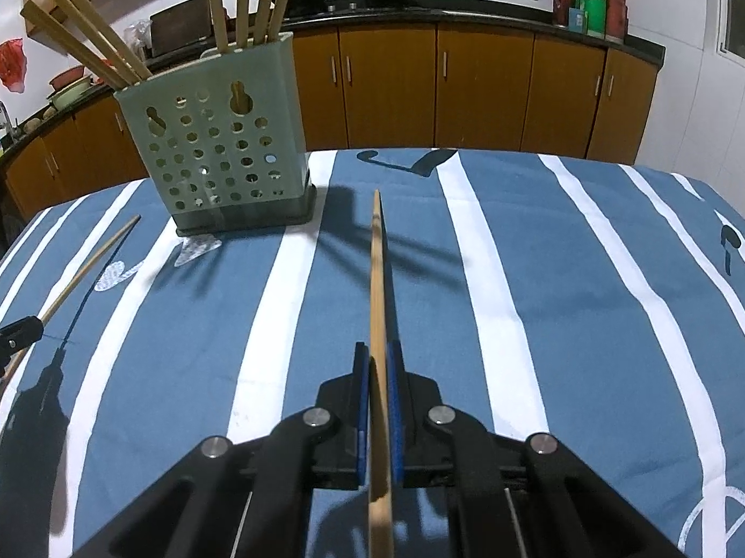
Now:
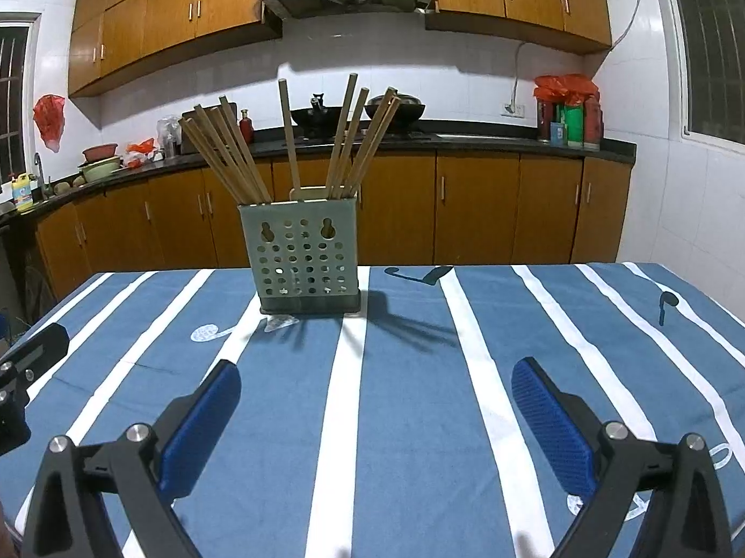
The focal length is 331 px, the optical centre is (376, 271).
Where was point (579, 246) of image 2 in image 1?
[596, 140]
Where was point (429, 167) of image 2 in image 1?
[429, 41]
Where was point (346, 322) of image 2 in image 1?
[286, 241]
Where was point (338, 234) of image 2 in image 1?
[258, 106]
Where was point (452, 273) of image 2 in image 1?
[455, 160]
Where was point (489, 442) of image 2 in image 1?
hidden
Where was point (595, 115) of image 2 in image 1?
[620, 9]
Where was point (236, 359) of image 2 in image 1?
[131, 318]
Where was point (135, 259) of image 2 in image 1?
[111, 176]
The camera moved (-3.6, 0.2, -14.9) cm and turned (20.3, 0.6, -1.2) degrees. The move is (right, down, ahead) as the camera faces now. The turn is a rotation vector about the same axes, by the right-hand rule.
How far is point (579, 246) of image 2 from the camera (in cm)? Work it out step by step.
Match in image 1: (596, 140)
Lens distortion: too large to triangulate
Estimated depth ≈ 158.4 cm
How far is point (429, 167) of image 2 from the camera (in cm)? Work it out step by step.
Match in image 1: (429, 41)
Lens distortion: too large to triangulate
Estimated depth ≈ 143.6 cm
